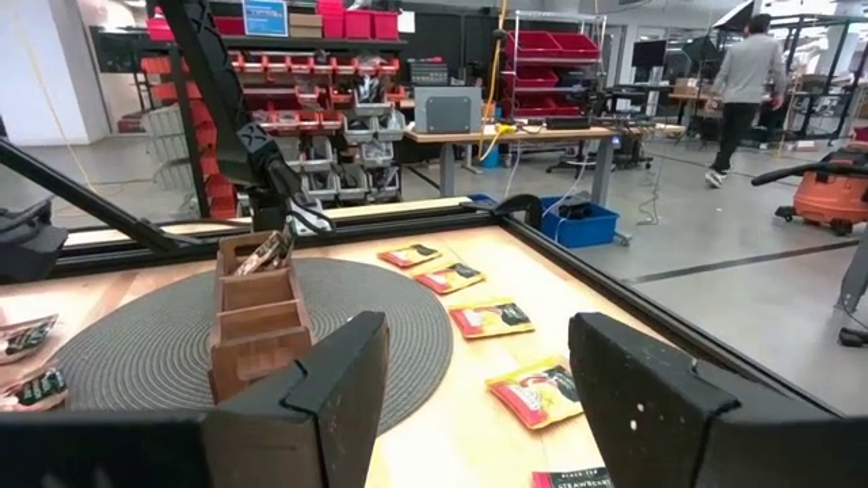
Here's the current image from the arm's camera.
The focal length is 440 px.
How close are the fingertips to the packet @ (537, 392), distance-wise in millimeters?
Approximately 280 millimetres.
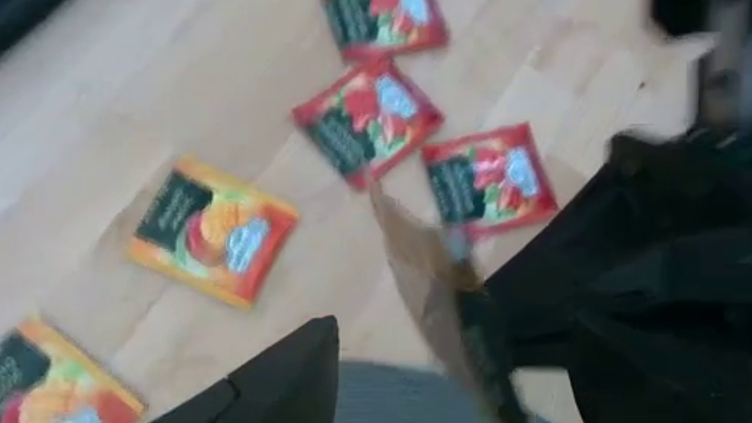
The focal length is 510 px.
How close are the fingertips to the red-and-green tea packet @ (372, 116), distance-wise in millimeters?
Approximately 231 millimetres.
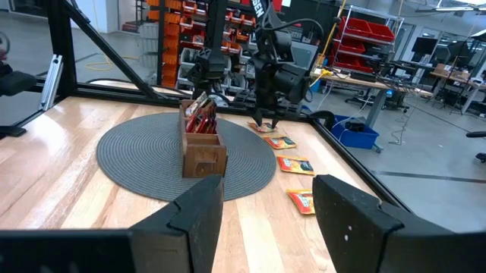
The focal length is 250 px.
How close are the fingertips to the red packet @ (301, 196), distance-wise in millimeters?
Approximately 361 millimetres.
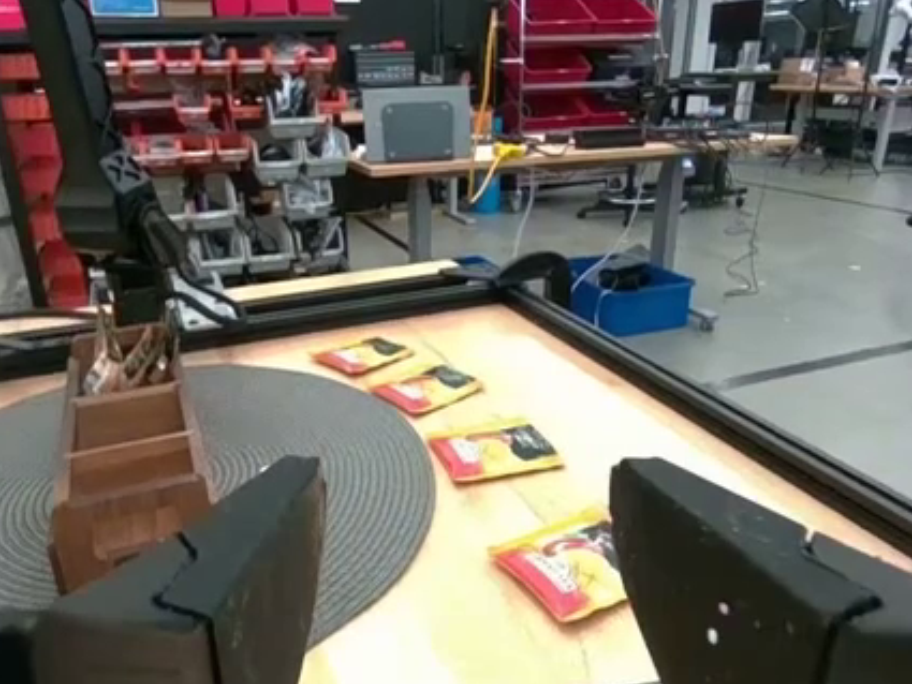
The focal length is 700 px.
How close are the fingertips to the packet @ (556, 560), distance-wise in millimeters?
Approximately 275 millimetres.
